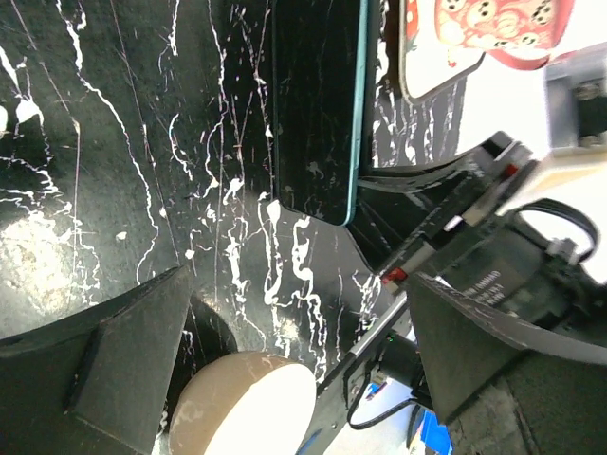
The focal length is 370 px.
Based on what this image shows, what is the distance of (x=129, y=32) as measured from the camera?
0.583ft

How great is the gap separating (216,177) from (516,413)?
0.209 meters

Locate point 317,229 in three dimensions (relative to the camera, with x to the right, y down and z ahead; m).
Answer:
(0.012, -0.001, 0.352)

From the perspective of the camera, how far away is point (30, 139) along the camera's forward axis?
159 mm

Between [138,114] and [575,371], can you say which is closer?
[575,371]

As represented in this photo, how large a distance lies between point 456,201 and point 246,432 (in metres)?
0.193

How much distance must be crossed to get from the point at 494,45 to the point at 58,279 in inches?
17.78

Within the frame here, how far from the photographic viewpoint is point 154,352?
0.112 metres

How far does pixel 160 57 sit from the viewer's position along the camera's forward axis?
0.192 m

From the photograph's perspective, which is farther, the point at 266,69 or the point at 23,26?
the point at 266,69

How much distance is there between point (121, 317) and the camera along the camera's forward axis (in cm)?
9.2

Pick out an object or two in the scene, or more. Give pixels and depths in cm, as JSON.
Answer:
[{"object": "phone", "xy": [318, 104], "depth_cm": 23.4}]

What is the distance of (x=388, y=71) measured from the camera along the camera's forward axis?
1.223 feet

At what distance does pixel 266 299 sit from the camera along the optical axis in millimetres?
321

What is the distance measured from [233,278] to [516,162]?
0.201 metres

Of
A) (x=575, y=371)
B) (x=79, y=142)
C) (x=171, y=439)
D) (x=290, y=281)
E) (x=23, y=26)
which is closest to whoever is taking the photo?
(x=575, y=371)

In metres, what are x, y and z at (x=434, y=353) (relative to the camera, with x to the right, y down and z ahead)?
(0.042, 0.040, 0.119)

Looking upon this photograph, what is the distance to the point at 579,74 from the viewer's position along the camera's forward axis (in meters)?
0.146
